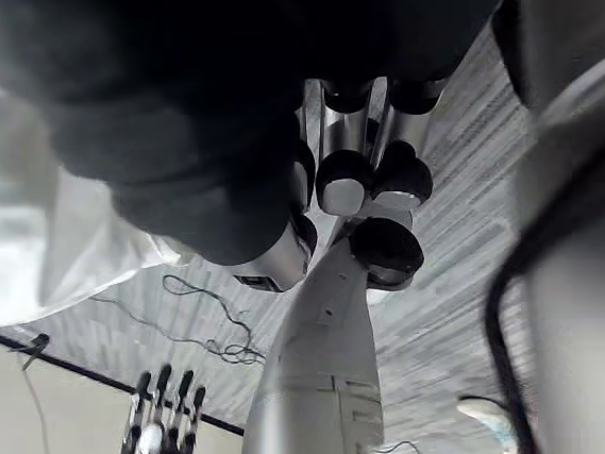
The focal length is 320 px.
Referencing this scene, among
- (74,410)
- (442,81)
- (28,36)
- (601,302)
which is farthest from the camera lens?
(74,410)

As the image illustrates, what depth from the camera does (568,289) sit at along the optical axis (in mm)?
97

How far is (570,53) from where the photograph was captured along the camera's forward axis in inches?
4.51

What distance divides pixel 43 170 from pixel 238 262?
0.103m

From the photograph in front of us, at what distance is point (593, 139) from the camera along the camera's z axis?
0.336 feet

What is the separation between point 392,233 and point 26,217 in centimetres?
18.2

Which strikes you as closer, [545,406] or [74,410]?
[545,406]

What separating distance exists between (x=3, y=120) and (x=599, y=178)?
0.183 m

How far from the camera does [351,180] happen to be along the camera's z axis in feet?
0.501

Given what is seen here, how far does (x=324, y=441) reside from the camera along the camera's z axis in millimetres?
123

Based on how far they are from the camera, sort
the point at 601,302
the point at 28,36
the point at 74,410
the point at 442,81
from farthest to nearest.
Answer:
the point at 74,410
the point at 442,81
the point at 601,302
the point at 28,36

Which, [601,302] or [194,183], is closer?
[194,183]

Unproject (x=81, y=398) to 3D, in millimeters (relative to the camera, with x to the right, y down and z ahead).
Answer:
(-1283, 993, 1761)

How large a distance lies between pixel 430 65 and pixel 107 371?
2100 mm

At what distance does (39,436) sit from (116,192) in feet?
7.495

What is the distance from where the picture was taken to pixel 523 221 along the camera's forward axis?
11.9 centimetres

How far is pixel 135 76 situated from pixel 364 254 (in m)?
0.120

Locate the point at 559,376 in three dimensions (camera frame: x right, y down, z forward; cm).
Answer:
(7.7, 4.5, 9.6)

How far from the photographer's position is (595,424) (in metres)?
0.083

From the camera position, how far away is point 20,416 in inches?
61.34

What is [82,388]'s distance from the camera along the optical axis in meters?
1.792

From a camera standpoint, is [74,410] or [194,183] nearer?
[194,183]

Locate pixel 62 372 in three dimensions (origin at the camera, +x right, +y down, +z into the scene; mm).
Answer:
(-1403, 850, 1777)
